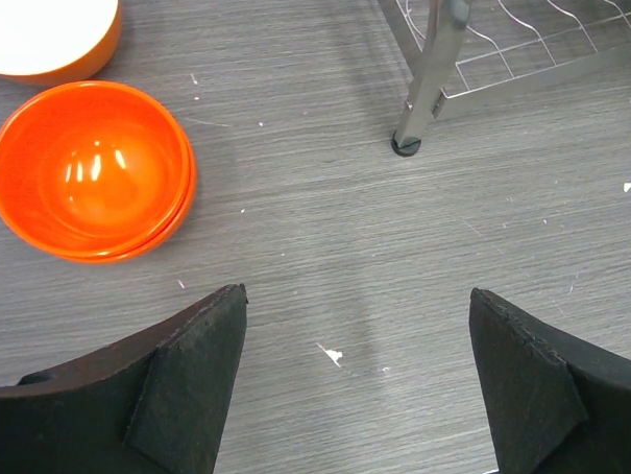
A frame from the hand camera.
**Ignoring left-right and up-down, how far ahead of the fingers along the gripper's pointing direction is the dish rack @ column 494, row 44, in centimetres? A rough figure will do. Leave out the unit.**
31

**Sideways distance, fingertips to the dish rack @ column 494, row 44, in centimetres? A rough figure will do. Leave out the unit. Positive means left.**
-12

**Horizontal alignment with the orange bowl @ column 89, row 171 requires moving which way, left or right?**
left

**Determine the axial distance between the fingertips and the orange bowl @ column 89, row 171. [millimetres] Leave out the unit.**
141

